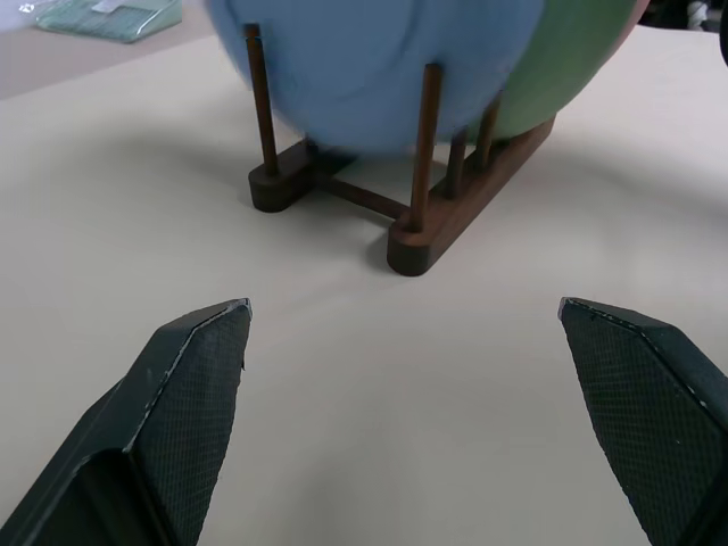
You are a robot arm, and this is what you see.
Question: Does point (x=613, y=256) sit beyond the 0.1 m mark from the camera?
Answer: Yes

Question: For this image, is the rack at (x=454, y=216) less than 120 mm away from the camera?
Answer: No

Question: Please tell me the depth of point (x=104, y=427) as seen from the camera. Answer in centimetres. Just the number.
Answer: 5.7

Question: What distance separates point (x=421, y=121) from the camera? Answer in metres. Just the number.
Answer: 0.183

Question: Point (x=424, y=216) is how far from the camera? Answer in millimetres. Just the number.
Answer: 215

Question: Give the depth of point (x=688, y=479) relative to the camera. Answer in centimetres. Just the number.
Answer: 6.2

